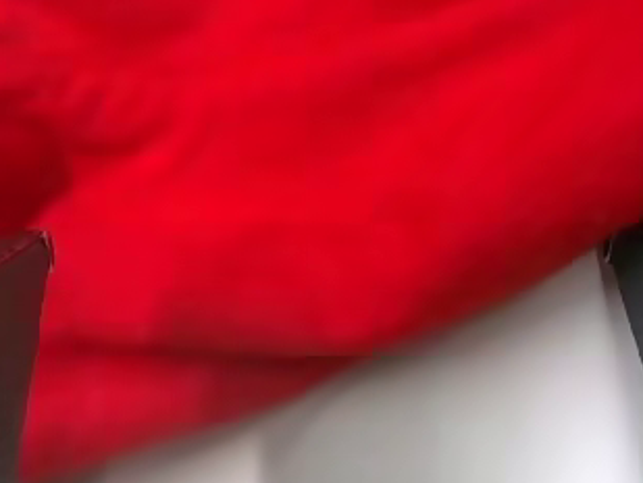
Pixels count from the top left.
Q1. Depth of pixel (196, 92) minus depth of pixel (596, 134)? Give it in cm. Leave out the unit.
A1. 3.4

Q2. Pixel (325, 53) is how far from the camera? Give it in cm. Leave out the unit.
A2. 11.2

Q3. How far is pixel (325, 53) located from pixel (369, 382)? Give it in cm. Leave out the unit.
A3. 4.5

